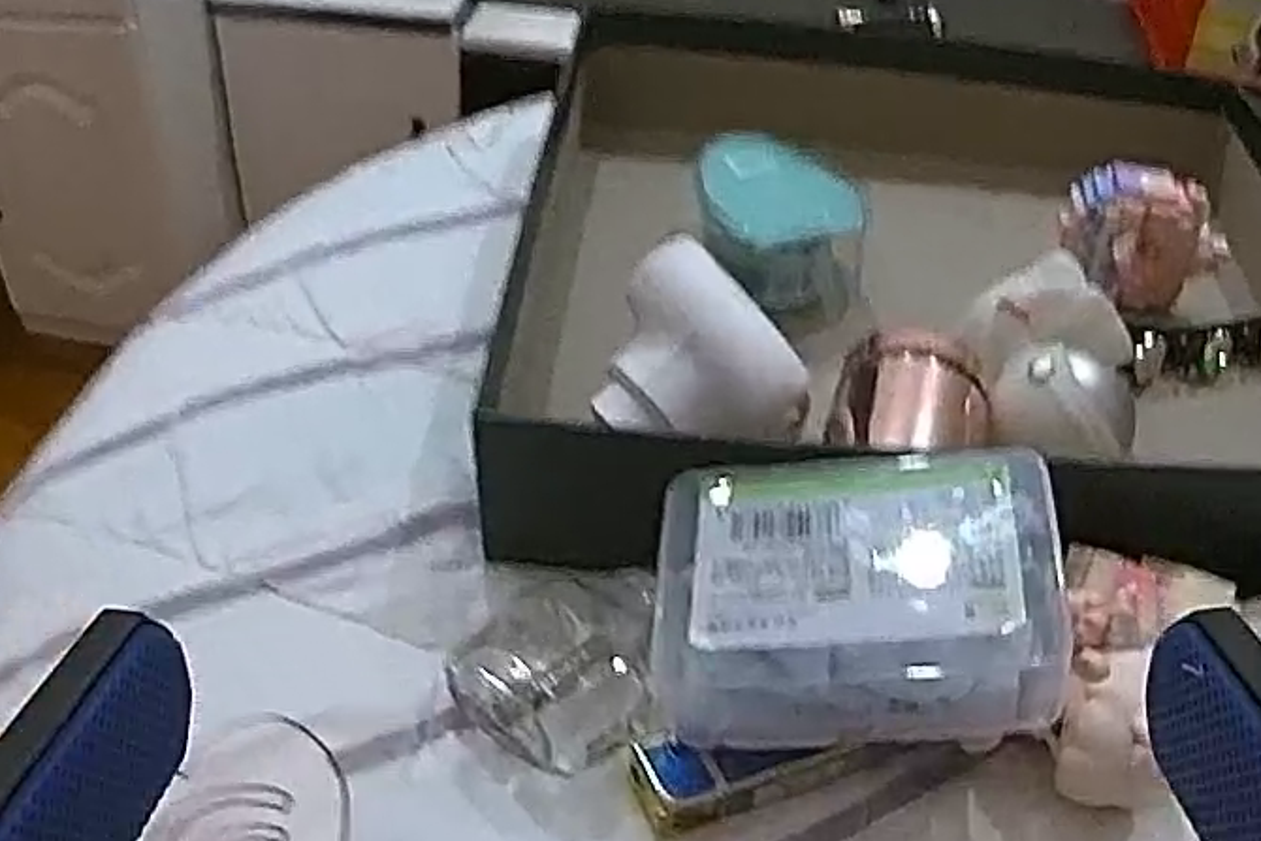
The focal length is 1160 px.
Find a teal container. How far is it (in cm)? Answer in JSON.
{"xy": [776, 215], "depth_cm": 37.9}
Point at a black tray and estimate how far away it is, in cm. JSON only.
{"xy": [591, 493], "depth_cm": 28.3}
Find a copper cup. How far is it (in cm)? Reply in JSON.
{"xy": [904, 388], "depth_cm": 30.4}
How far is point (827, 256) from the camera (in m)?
0.379
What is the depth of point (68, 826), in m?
0.079
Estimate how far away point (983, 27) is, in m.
1.318
